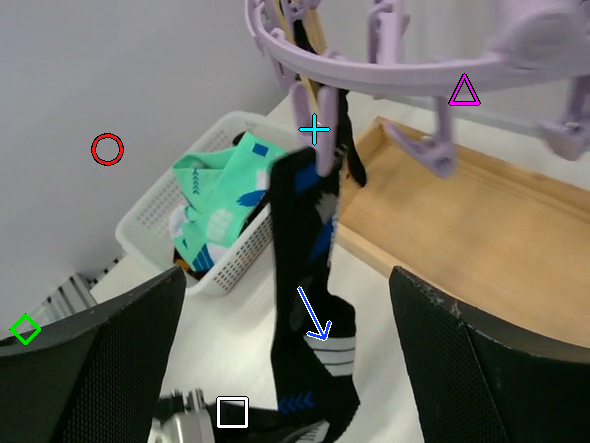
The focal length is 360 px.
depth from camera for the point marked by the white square 29.9 centimeters
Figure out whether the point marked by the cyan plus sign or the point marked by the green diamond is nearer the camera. the point marked by the cyan plus sign
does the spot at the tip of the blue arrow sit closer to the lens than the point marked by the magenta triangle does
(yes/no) no
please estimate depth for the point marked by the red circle 72.7 centimeters
